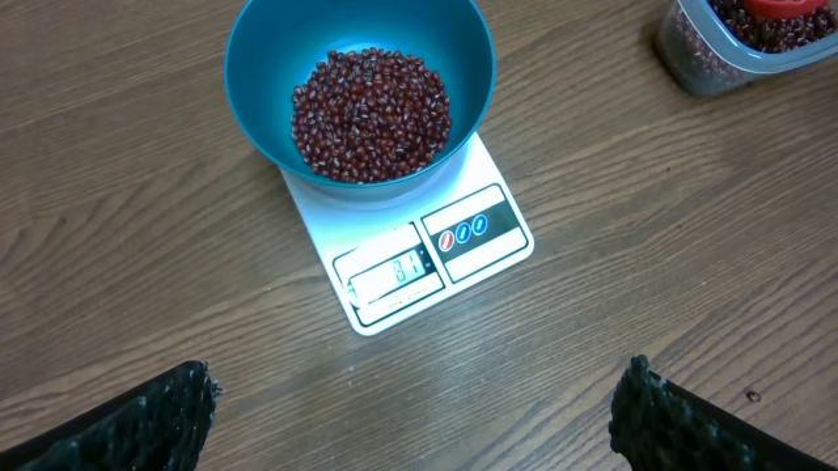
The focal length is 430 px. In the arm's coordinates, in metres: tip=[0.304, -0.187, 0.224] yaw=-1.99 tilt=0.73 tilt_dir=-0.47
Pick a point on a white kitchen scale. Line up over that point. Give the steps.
White kitchen scale: pixel (503, 216)
Spot straight below the gripper: (404, 364)
Gap right in the picture ~ 0.073 m
Gap up in the picture ~ 0.110 m
Picture right, in the arm's axes = (cos(yaw), sin(yaw)) = (cos(-1.99), sin(-1.99)) = (-0.407, -0.913)
Picture up, in the arm's axes = (-sin(yaw), cos(yaw)) = (0.913, -0.407)
Move = gap right * picture right + gap up * picture up = 0.073 * (-0.407, -0.913) + 0.110 * (0.913, -0.407) = (0.071, -0.111) m
Goal = tip + move = (0.304, -0.187) + (0.071, -0.111) = (0.375, -0.298) m
Length of the move = sqrt(0.071**2 + (-0.111)**2) = 0.132 m
Already lined up (within 0.02 m)? 0.132 >= 0.02, so no
